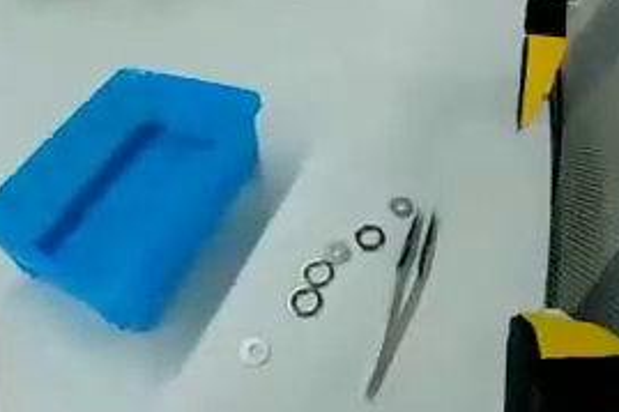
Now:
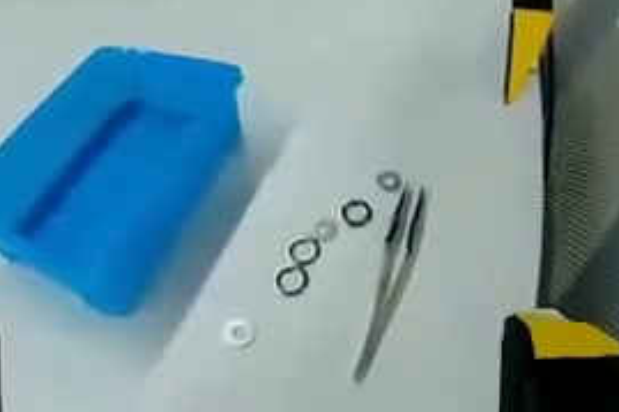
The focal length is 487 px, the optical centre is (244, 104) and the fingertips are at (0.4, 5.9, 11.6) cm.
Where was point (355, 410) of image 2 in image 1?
out of view
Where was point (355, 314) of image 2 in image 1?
[367, 334]
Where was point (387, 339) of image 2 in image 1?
[397, 359]
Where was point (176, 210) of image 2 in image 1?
[194, 232]
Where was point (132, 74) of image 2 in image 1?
[152, 97]
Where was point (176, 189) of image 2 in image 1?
[195, 212]
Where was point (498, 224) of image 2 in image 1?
[505, 249]
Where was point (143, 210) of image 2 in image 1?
[164, 232]
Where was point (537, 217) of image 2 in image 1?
[544, 241]
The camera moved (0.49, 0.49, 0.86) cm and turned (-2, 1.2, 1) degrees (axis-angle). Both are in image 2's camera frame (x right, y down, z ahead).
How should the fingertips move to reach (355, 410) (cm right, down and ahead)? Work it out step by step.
Match in image 1: out of view, so can't triangulate
Depth by eye ~ 18.6 cm
Right of the camera ~ 5.0 cm
Down from the camera ~ 14.0 cm
From the fingertips = (right, down, depth) - fingertips = (5.0, 14.0, 18.6) - (0.4, 5.9, 11.6) = (4.6, 8.1, 7.0) cm
Would closing now pinch that exact spot? no
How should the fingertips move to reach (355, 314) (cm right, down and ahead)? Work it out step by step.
Match in image 1: (367, 334)
Lens distortion: too large to triangulate
Depth by eye ~ 22.4 cm
Right of the camera ~ 5.6 cm
Down from the camera ~ 10.5 cm
From the fingertips = (right, down, depth) - fingertips = (5.6, 10.5, 22.4) - (0.4, 5.9, 11.6) = (5.2, 4.6, 10.8) cm
Would closing now pinch that exact spot? no
